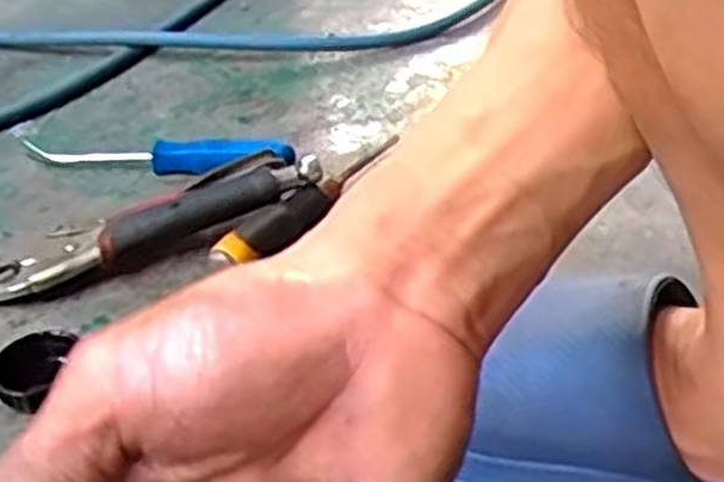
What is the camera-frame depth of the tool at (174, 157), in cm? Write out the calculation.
Edges: (33, 157), (296, 157)
True size across the line of sight ≈ 19.1 cm
Apparent size = 296 - 33 = 263 px
Focal length ≈ 910 px
Distance from the camera = focal length * true size / apparent size = 910 * 19.1 / 263 = 66.1 cm
